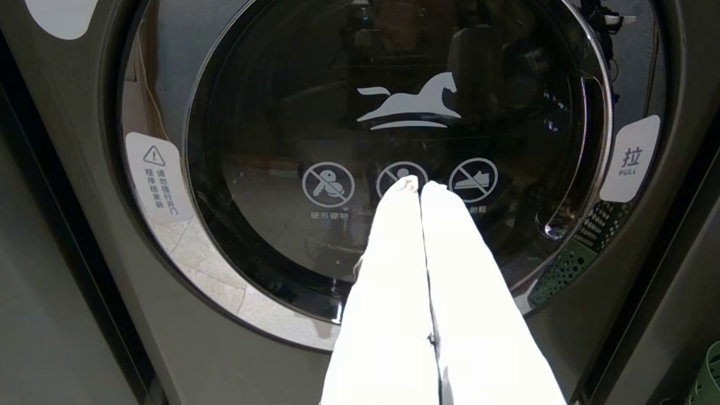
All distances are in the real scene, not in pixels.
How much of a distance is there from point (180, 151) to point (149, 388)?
0.513 m

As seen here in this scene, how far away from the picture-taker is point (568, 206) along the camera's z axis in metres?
0.535

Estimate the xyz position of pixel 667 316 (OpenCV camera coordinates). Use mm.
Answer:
(424, 157, 658)

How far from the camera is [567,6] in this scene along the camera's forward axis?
41.6 cm

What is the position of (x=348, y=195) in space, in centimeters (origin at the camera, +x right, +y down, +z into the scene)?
(-1.2, -0.8, 51.6)

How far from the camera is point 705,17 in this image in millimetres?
425

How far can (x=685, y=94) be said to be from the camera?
0.469 m

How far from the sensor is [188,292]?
577 mm

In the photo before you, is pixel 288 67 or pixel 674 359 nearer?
pixel 288 67

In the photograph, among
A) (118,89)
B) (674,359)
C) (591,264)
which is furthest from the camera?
(674,359)

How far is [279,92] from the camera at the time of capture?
1.488ft

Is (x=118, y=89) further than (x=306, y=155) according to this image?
No

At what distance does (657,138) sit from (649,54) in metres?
0.094

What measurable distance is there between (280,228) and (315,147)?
0.358 feet

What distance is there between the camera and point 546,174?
517mm

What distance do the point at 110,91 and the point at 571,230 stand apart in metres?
0.484

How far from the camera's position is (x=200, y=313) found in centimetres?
59.8

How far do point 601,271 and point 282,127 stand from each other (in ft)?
1.403

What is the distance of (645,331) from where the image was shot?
68.6 centimetres

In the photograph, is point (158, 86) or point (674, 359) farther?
point (674, 359)

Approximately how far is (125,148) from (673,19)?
0.504m

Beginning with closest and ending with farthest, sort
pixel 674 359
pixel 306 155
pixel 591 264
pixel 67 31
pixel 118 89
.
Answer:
pixel 67 31
pixel 118 89
pixel 306 155
pixel 591 264
pixel 674 359

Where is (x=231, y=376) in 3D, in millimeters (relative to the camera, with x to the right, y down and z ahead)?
(-177, 239, 672)
